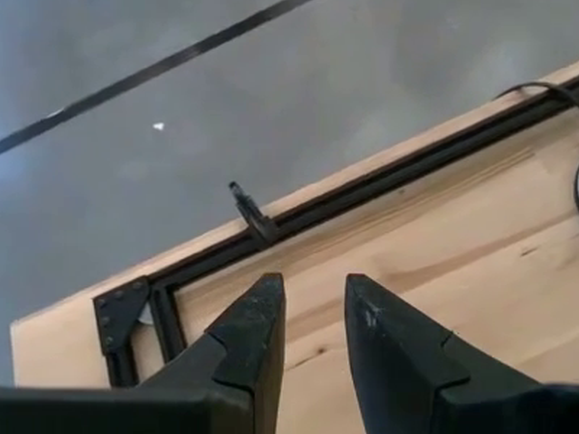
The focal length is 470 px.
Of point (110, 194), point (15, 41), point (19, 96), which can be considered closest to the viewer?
point (110, 194)

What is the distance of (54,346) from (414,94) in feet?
4.511

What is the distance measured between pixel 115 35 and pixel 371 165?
6.452 ft

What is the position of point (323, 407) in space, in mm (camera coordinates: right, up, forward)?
(28, -161, 396)

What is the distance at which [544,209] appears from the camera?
0.424m

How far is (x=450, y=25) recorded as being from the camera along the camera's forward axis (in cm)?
164.7

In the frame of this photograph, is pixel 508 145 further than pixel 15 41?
No

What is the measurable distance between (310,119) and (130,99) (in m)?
0.764

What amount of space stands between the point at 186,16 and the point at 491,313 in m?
1.966

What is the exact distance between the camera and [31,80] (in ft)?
6.793

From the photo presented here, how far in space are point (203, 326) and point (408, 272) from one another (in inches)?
7.87

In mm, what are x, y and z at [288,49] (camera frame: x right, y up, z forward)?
(-4, 634, 1776)

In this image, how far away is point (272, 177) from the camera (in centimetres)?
154.5

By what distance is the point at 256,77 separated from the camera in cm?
174.9

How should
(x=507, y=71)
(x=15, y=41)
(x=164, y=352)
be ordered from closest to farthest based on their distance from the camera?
1. (x=164, y=352)
2. (x=507, y=71)
3. (x=15, y=41)

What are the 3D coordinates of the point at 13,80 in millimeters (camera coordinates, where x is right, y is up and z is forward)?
(-1268, 628, 2099)

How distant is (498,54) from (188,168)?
1.106 meters

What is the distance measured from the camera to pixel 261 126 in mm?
1646

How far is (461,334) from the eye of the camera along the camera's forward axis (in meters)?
0.396

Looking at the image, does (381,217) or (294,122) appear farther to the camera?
(294,122)

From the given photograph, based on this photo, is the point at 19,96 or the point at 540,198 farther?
the point at 19,96

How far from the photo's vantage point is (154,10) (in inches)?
81.64

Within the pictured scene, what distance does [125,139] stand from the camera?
5.818 ft
